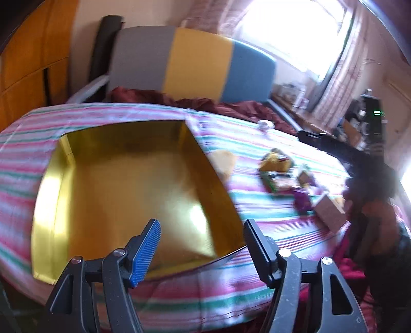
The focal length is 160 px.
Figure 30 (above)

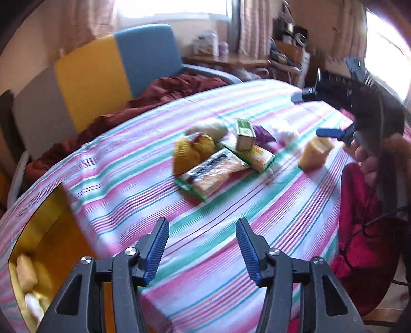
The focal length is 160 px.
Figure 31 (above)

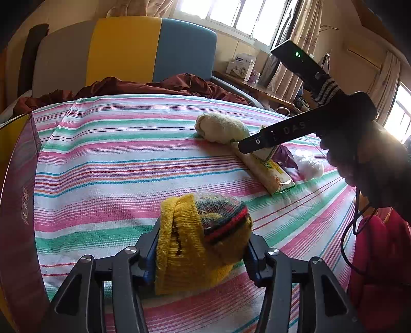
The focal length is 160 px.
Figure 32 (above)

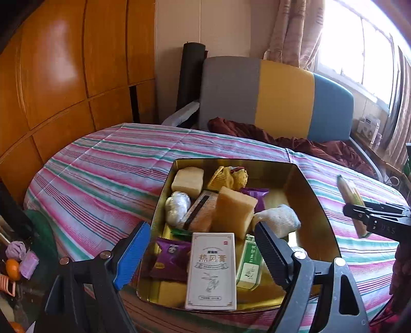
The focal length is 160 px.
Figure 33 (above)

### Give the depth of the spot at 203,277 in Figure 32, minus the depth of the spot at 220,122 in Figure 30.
-425 mm

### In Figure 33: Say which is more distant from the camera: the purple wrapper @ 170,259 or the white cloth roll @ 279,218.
The white cloth roll

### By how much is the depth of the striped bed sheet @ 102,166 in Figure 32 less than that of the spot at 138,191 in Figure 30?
110 mm

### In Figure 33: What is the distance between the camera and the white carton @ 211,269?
Roughly 150 mm

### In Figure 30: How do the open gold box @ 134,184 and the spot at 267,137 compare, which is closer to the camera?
The open gold box @ 134,184

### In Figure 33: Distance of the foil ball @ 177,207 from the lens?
Roughly 248 mm

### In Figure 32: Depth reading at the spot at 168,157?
Roughly 182 mm

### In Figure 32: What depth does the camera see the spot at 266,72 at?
Roughly 1301 mm

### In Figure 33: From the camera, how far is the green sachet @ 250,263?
Roughly 168 mm

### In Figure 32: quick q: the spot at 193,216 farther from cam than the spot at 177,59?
No

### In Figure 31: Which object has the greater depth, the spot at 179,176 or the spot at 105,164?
The spot at 105,164

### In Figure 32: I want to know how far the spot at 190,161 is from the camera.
Roughly 189 mm

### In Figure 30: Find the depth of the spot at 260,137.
Roughly 517 mm

